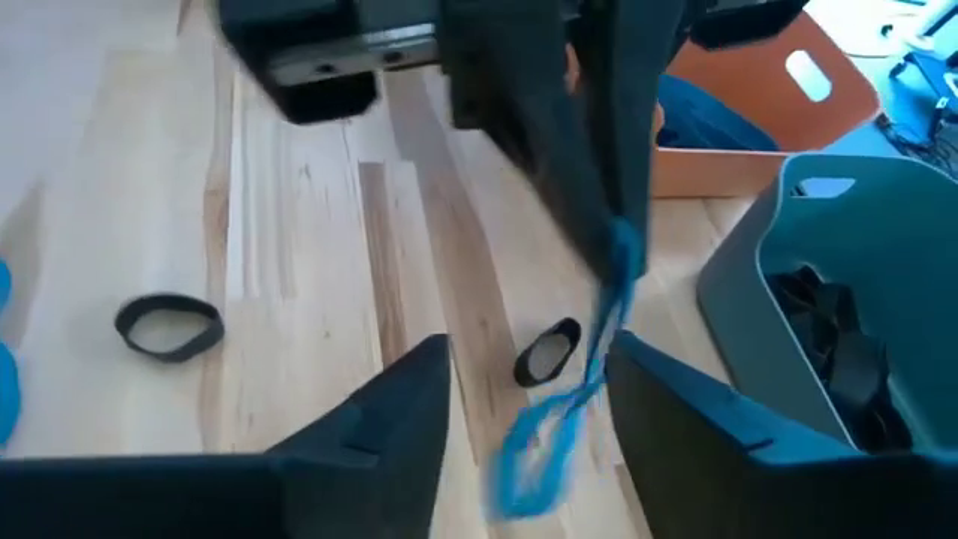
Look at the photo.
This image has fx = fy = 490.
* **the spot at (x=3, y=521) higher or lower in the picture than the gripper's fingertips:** lower
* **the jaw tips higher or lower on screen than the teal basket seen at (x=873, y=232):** lower
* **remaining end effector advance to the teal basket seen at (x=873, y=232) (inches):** 11
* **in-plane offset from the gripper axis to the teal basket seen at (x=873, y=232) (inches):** right by 12, then down by 2
